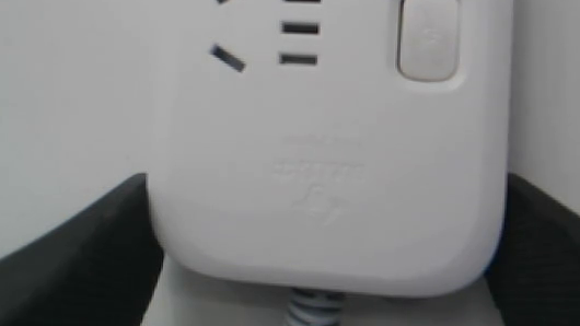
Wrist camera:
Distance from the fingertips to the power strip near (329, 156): 2.6 cm.
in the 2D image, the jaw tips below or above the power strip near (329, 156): Below.
